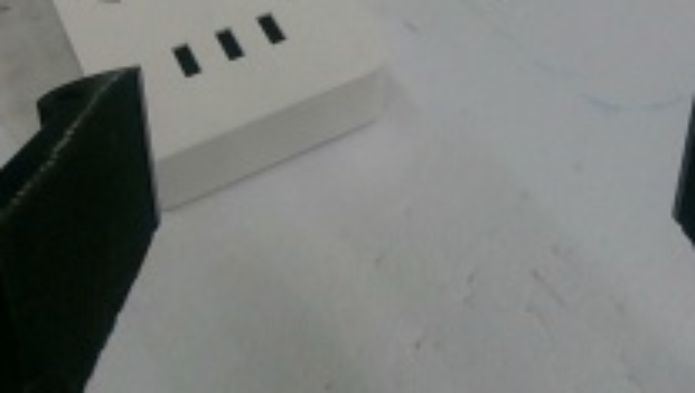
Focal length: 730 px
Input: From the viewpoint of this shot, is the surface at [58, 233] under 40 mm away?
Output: No.
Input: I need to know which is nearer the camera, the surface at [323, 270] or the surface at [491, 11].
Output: surface at [323, 270]
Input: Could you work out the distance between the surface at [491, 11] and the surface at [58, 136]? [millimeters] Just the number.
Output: 212
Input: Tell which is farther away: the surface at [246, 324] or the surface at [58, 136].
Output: surface at [246, 324]
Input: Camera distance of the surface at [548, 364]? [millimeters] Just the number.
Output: 209
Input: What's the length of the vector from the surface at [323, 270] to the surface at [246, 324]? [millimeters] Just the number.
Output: 27
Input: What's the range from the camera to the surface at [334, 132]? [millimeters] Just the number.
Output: 234
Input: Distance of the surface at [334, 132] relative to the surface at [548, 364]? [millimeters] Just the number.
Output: 95
